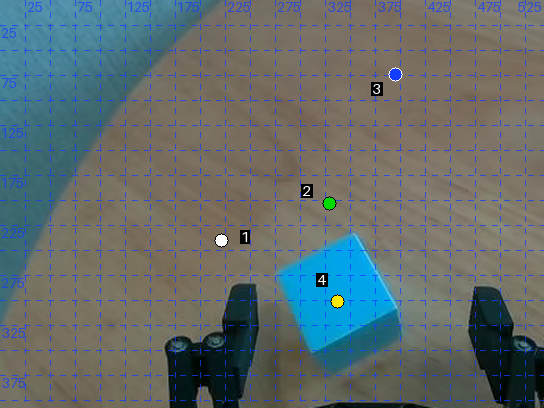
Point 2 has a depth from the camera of 0.222 meters.
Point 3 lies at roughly 0.247 meters from the camera.
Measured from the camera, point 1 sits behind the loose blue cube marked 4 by 0.059 meters.
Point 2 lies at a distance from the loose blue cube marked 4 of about 0.062 meters.
